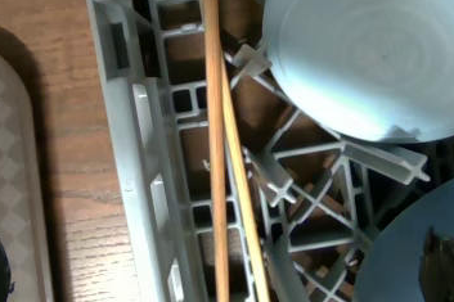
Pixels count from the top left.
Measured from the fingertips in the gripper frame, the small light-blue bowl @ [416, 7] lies 2.8 inches right, 1.9 inches up and 2.9 inches forward.
